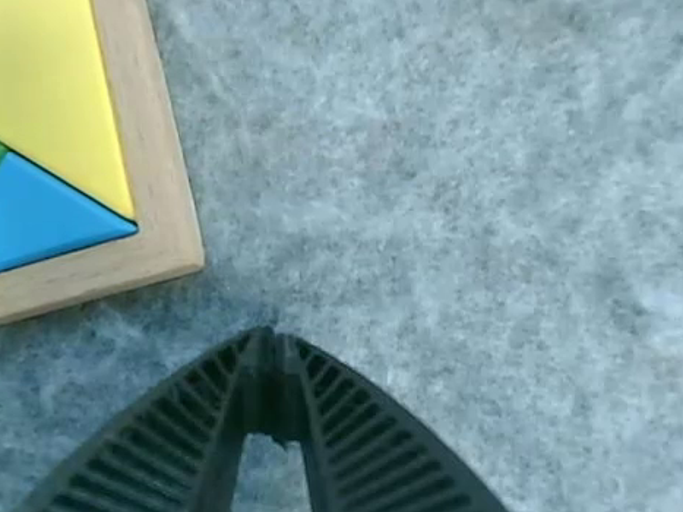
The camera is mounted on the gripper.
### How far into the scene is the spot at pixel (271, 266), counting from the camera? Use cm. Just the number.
13.7

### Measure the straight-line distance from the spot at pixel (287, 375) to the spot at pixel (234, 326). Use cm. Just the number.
2.8

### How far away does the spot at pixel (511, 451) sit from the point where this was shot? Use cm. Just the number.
12.9

